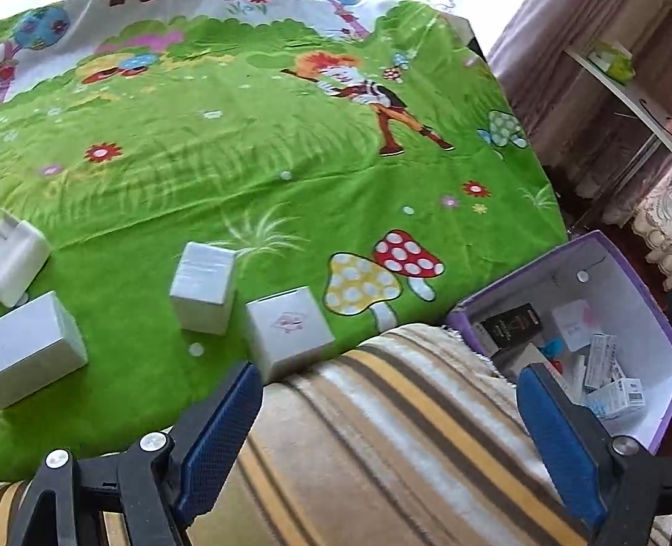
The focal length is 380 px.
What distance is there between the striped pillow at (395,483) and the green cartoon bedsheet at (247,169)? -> Straight line: 28.8 centimetres.
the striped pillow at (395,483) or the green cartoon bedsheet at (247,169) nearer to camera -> The striped pillow is closer to the camera.
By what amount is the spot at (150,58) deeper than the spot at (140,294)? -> Something like 17.6 centimetres.
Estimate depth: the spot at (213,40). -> Roughly 47.7 centimetres.
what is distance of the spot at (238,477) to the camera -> It's 14.5 centimetres away.
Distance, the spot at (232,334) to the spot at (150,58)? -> Close to 42.8 centimetres.
